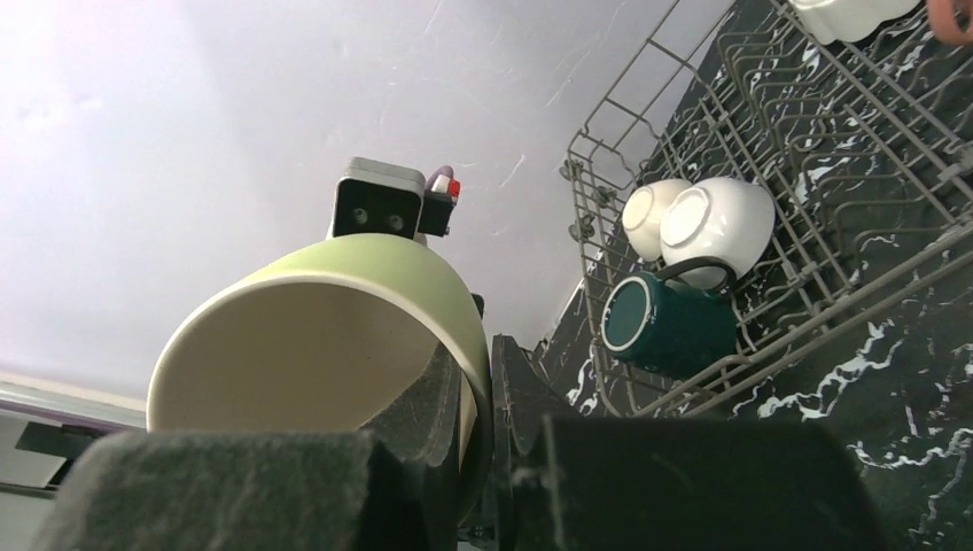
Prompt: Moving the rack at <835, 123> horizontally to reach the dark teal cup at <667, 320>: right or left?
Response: Left

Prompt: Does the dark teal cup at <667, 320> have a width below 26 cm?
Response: Yes

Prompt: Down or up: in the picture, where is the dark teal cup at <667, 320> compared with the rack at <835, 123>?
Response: Down

